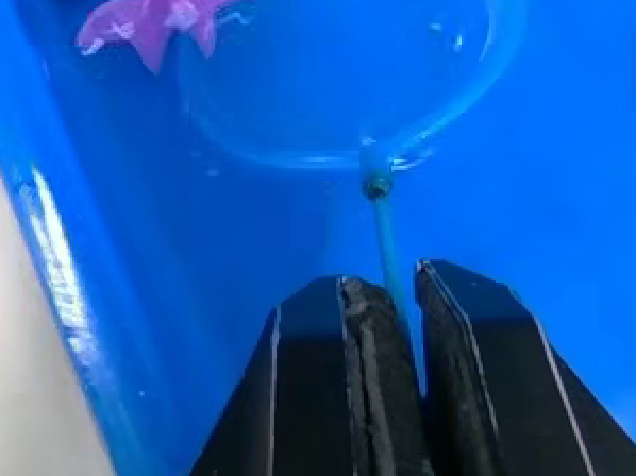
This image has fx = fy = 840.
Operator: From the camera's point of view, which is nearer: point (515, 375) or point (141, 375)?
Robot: Point (515, 375)
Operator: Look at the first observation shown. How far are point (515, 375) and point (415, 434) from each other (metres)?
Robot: 0.010 m
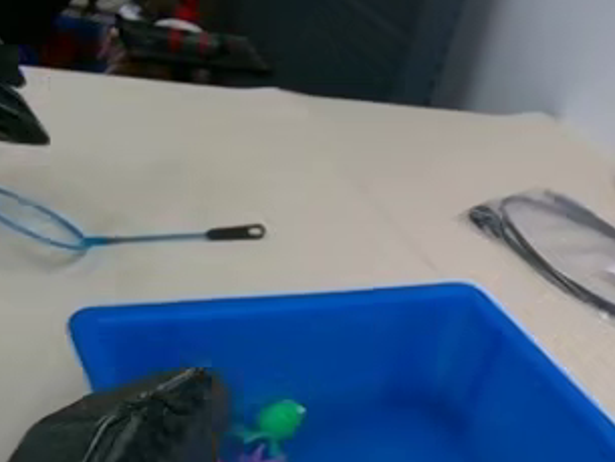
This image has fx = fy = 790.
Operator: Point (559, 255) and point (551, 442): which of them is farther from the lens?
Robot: Point (559, 255)
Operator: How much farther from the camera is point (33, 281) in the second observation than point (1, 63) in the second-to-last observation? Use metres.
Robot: 0.347 m
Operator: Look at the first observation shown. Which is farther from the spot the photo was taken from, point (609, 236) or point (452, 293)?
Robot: Point (609, 236)
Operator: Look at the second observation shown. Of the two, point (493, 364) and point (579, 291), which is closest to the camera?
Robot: Point (493, 364)
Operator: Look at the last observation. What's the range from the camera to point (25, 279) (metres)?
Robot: 0.454 m
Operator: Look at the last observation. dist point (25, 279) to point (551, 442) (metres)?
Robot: 0.293 m
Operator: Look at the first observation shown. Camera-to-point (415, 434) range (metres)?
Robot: 0.068 m
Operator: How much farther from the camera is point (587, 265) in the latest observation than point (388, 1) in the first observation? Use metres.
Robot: 0.449 m
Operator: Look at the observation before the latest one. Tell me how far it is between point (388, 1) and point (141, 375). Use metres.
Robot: 0.115 m
